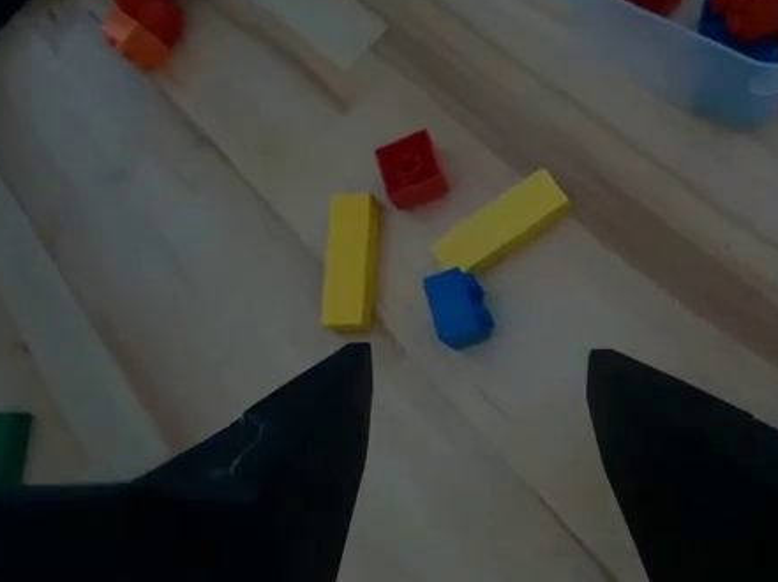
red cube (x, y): (413, 166)
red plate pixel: no red plate in view
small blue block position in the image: (459, 305)
